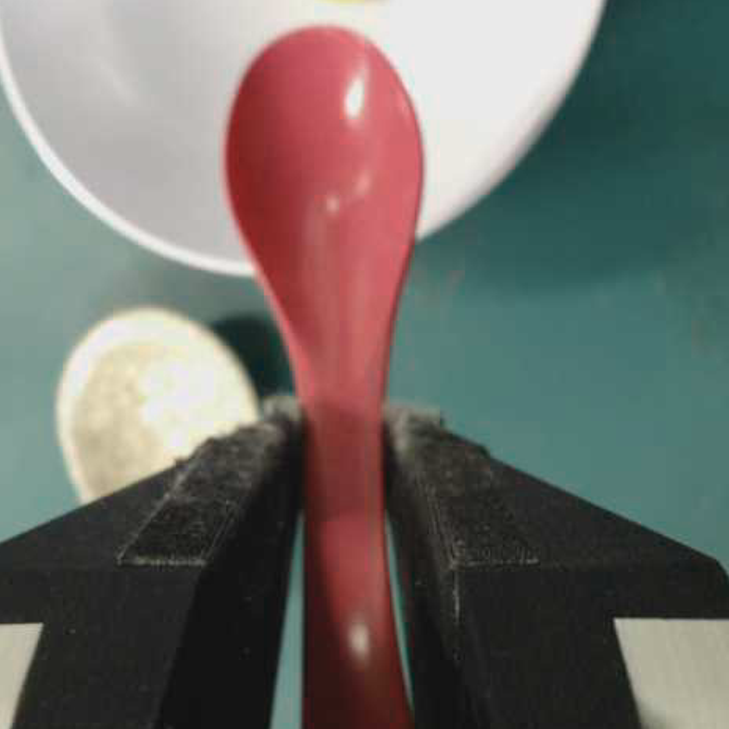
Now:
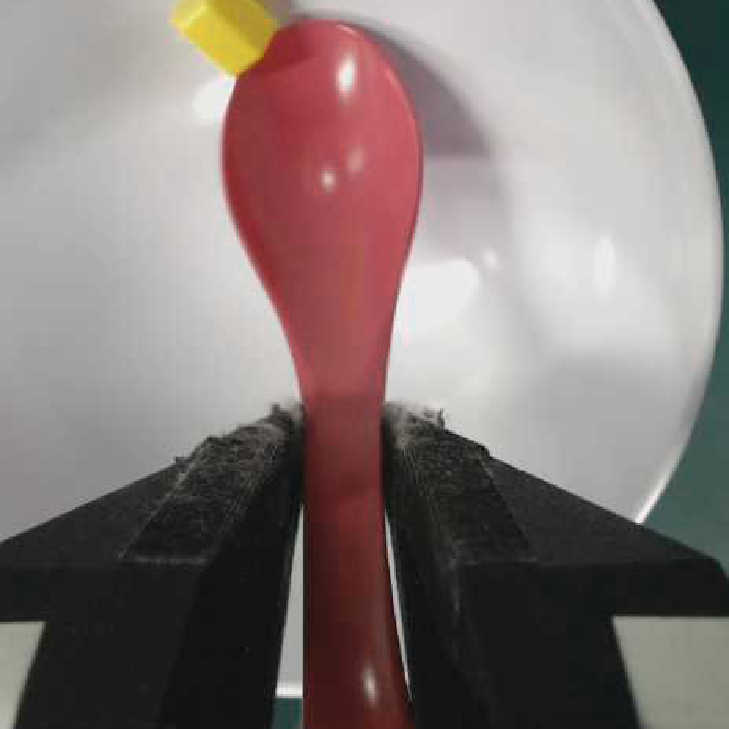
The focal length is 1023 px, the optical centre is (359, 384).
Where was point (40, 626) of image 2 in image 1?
on the gripper
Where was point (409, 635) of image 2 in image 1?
on the gripper
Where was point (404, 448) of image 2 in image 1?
on the gripper
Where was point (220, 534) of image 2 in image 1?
on the gripper
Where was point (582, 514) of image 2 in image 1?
on the gripper
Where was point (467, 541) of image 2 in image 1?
on the gripper
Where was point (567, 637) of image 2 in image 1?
on the gripper
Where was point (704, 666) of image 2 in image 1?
on the gripper
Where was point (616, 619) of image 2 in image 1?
on the gripper
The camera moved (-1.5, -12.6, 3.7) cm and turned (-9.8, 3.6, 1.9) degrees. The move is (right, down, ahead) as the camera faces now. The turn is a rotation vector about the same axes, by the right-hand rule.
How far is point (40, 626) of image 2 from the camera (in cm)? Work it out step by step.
In image 1: it moves with the camera, so can't triangulate
Depth: about 7.9 cm
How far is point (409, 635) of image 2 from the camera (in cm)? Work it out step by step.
In image 1: it moves with the camera, so can't triangulate
Depth: about 12.6 cm
